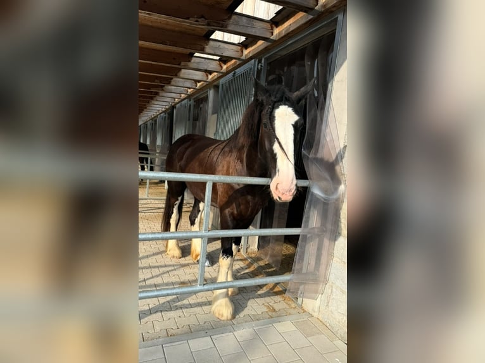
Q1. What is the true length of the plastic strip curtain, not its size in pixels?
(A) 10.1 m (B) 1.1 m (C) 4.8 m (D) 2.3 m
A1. (D)

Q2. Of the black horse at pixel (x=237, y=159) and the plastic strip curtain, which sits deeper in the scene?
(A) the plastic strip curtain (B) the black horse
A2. (B)

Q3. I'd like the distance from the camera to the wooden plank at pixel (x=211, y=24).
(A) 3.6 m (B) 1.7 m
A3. (A)

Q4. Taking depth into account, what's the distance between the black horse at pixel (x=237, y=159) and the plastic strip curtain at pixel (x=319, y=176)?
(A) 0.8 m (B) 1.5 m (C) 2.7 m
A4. (A)

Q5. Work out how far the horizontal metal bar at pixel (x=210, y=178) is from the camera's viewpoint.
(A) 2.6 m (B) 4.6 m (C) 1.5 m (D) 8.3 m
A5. (A)

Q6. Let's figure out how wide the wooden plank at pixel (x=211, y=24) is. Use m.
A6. 0.1 m

